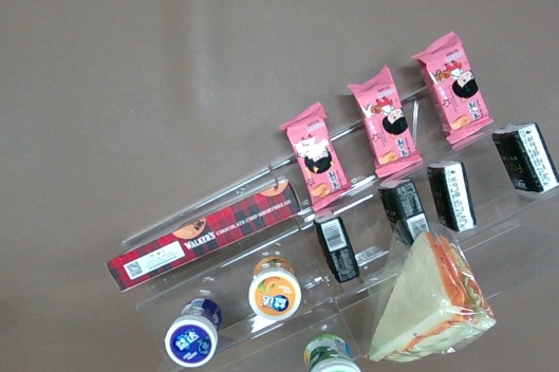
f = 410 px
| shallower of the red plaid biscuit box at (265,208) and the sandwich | The sandwich. |
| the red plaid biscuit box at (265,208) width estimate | 4 centimeters. |
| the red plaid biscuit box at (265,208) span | 24 centimeters. |
